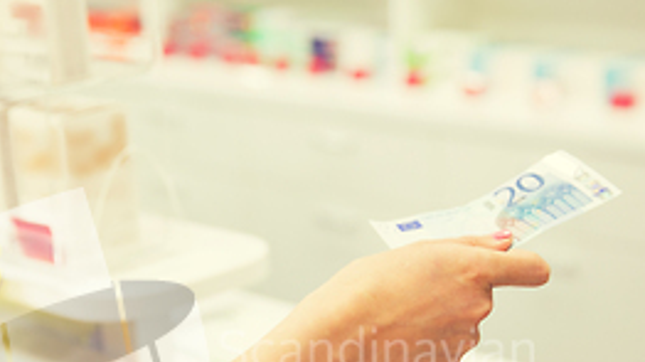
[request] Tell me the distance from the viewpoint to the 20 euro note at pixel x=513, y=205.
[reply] The 20 euro note at pixel x=513, y=205 sits about 91.2 cm away.
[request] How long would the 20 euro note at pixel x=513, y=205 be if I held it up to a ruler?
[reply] Somewhere around 12.3 cm.
